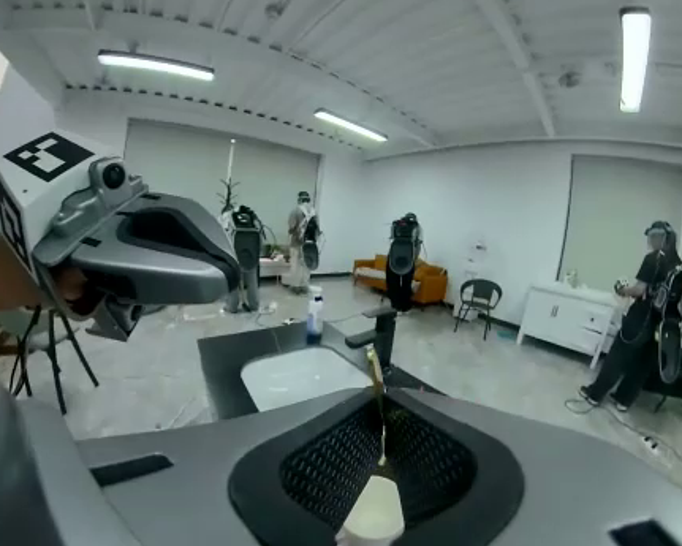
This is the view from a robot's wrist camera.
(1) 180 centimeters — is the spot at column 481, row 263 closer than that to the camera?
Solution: no
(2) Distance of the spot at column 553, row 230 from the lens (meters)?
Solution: approximately 2.221 meters
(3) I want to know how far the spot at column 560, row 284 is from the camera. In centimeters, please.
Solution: approximately 217.1 centimeters
